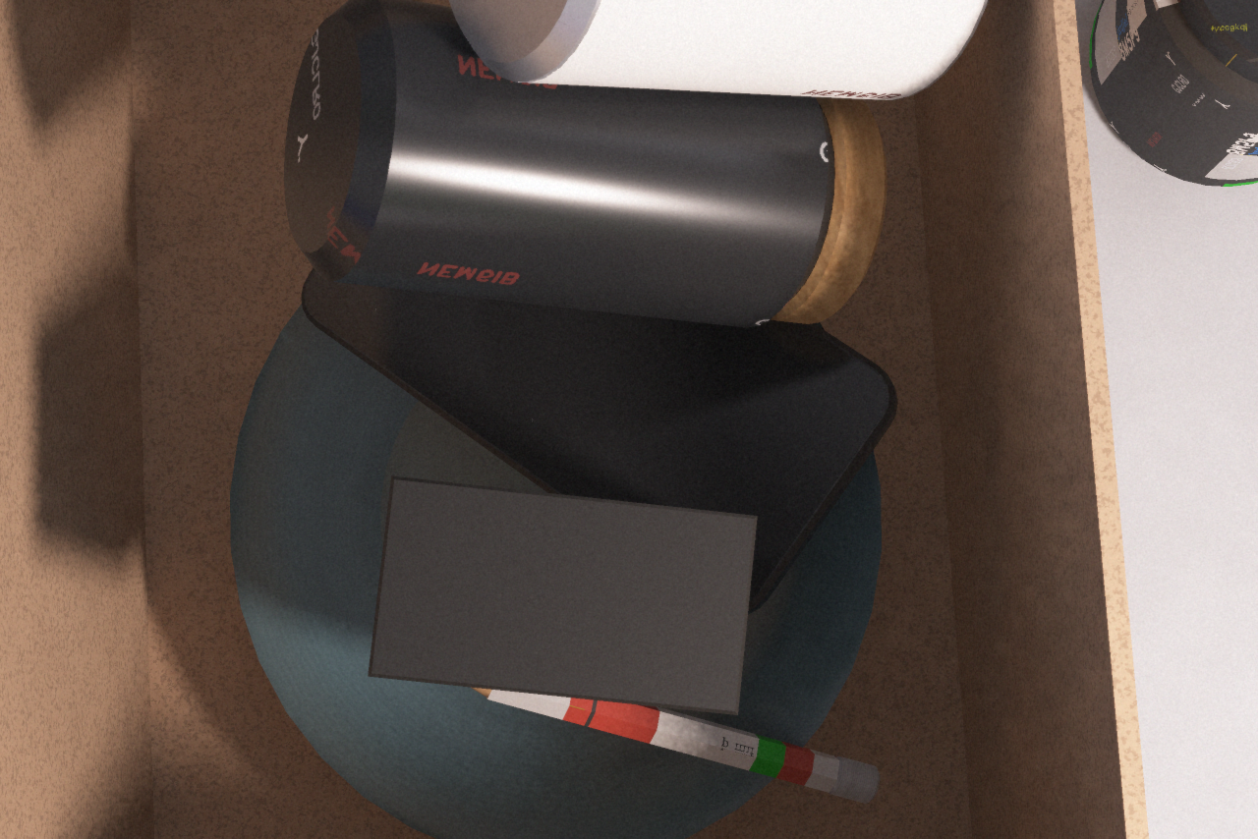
### Find the distance between the box at (x=563, y=595) and the camera. I need it in cm.
48.5

### For this photo, is the pencil at (x=707, y=742) or the jar at (x=571, y=182) closer to the camera?
jar

### In terms of depth, which comes first from the camera: point (x=882, y=593) or point (x=592, y=287)?
point (x=592, y=287)

